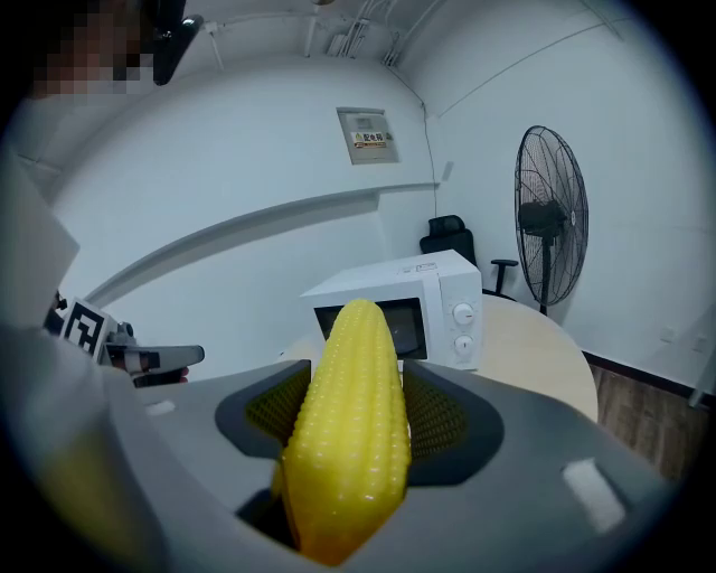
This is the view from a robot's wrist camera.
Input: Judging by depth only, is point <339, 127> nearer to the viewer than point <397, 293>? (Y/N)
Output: N.
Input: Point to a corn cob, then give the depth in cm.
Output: <346, 425>, 5.9 cm
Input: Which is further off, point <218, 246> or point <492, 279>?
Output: Point <492, 279>.
